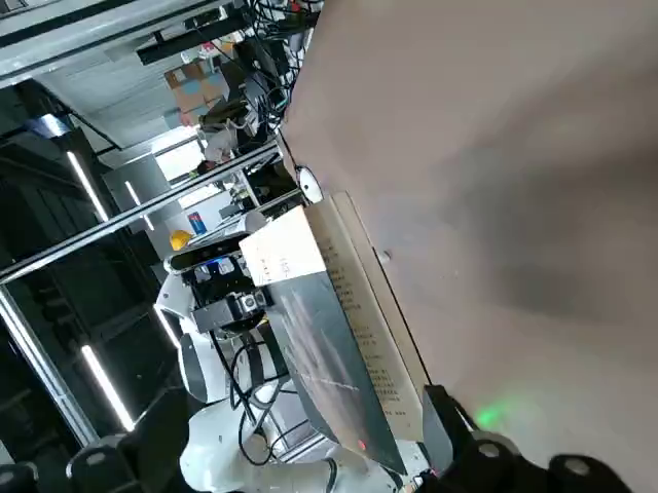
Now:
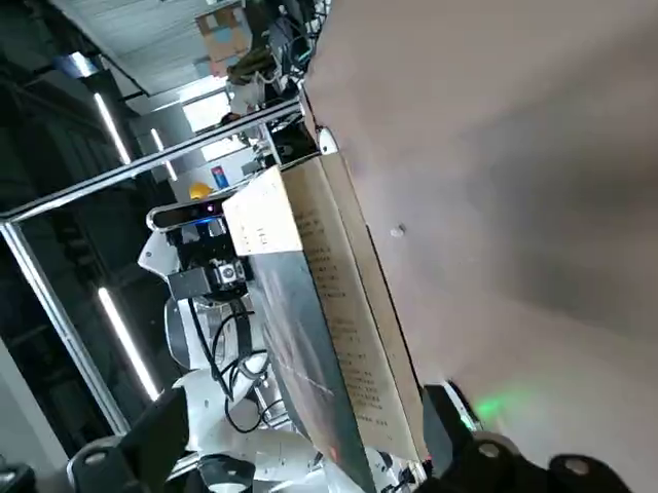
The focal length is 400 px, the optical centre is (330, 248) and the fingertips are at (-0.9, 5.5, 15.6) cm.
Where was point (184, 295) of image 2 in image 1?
[208, 327]
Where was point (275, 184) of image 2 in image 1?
[298, 219]
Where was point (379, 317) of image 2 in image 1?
[391, 324]
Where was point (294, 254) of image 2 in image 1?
[317, 275]
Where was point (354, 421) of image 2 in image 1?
[380, 410]
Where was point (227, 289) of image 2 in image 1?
[247, 318]
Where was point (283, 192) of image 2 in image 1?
[306, 225]
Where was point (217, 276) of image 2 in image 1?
[239, 306]
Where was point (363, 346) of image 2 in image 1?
[378, 348]
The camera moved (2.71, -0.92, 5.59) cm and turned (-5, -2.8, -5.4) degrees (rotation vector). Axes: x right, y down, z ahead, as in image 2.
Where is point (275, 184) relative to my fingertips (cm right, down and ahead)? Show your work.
Match in image 1: (298, 219)
Lens distortion: small
Corrected for the turn = (298, 219) rotated by (5, 2.8, 5.4) degrees = (322, 182)
Shift in x = 322 − 275 = 47 px
Pixels from centre = 322 − 330 = -8 px
Depth = (focal length × move right − pixels from centre × move ahead) / shift = (400 × 2.71 − (-8) × 5.59) / 47 = (1084 − (-44.72)) / 47 = 1128.72 / 47 = 24.0 cm
Right of the camera = (x − centre x) × depth / focal length = (275 − 330) × 24.0 / 400 = -3.3 cm
Down from the camera = (y − centre y) × depth / focal length = (184 − 248) × 24.0 / 400 = -3.8 cm
From the fingertips = (right, down, depth) − fingertips = (-3.3, -3.8, 24.0) − (-0.9, 5.5, 15.6) = (-2.4, -9.3, 8.4) cm
Would closing now pinch that exact spot? no
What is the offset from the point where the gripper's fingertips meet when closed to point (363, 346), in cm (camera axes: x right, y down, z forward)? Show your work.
Match in image 1: (378, 348)
Lens distortion: small
Corrected for the turn = (378, 348) rotated by (5, 2.8, 5.4) degrees = (389, 317)
Shift in y = 317 − 346 = -29 px
Pixels from centre = 317 − 248 = 69 px
Depth = (focal length × move down − pixels from centre × move ahead) / shift = (400 × (-0.92) − 69 × 5.59) / (-29) = (-368 − 385.71) / (-29) = -753.71 / (-29) = 26.0 cm
Right of the camera = (x − centre x) × depth / focal length = (363 − 330) × 26.0 / 400 = 2.1 cm
Down from the camera = (y − centre y) × depth / focal length = (346 − 248) × 26.0 / 400 = 6.4 cm
From the fingertips = (right, down, depth) − fingertips = (2.1, 6.4, 26.0) − (-0.9, 5.5, 15.6) = (3.0, 0.9, 10.4) cm
Would closing now pinch that exact spot? no
